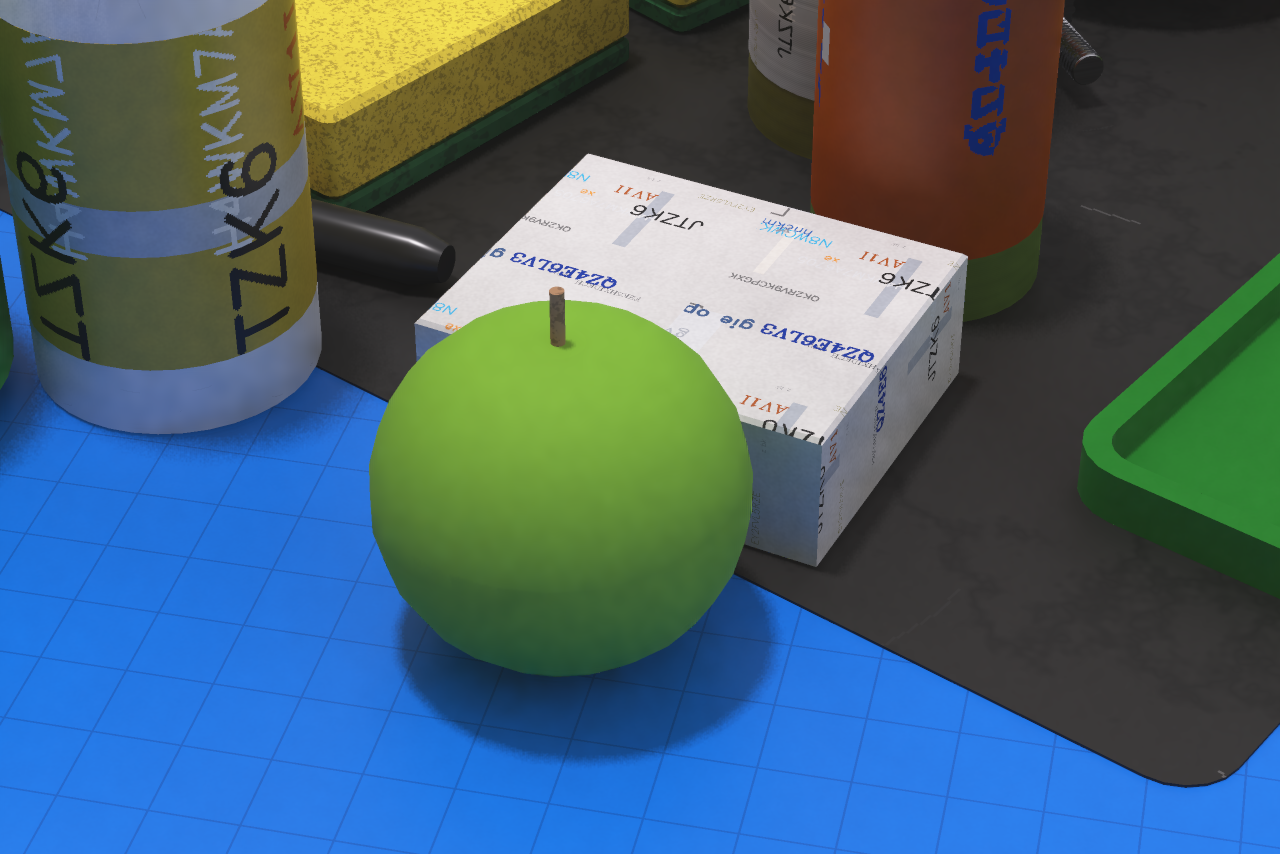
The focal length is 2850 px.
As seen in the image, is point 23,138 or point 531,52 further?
point 531,52

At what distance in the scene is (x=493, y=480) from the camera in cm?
45.4

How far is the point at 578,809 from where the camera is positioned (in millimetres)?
465

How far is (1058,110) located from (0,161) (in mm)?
237

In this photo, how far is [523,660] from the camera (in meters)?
0.470

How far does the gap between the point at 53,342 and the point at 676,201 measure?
123 mm

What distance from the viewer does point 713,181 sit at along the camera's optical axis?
0.621 metres

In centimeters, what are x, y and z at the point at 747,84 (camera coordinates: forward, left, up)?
(65.5, -2.5, 7.9)

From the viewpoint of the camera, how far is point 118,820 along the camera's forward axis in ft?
1.520

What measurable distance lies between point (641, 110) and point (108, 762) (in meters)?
0.231

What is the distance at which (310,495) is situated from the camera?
53.2 centimetres

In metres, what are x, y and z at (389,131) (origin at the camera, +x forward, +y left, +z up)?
(0.605, 0.053, 0.063)

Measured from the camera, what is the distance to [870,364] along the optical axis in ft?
1.690

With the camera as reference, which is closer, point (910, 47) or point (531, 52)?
point (910, 47)

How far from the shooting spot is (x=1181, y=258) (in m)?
0.596

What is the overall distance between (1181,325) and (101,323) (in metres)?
0.215

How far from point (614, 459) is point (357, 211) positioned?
0.504ft

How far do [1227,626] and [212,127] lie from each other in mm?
201

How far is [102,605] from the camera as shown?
507 millimetres

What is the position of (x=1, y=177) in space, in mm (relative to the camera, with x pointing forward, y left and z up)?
(622, 139, 54)
